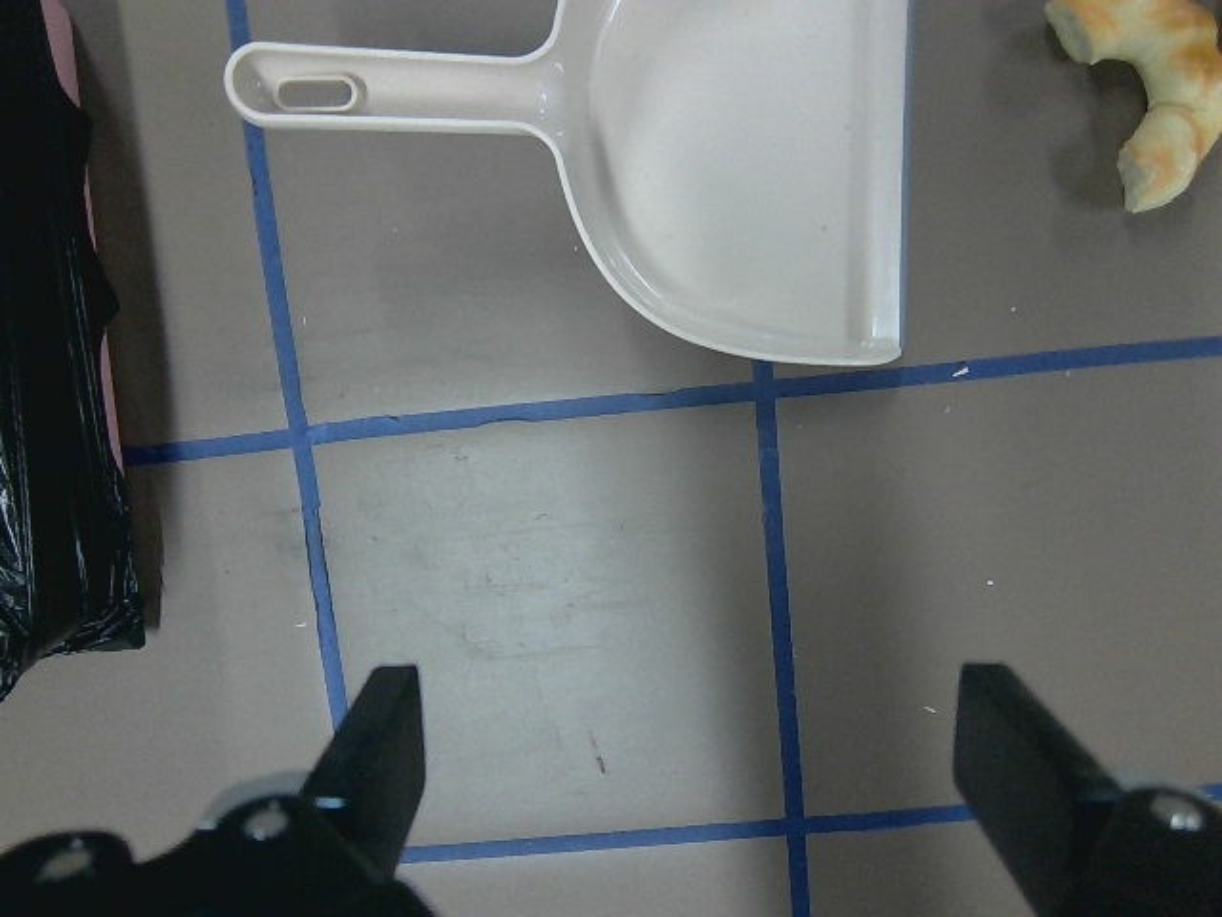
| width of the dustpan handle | 1.2 inches |
